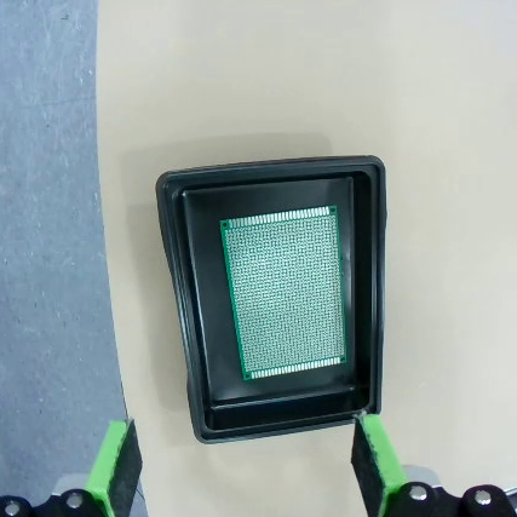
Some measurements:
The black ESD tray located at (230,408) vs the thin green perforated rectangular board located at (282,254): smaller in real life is the thin green perforated rectangular board.
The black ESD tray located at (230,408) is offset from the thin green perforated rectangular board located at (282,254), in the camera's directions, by 1 inch to the left, 4 inches down and 1 inch forward.
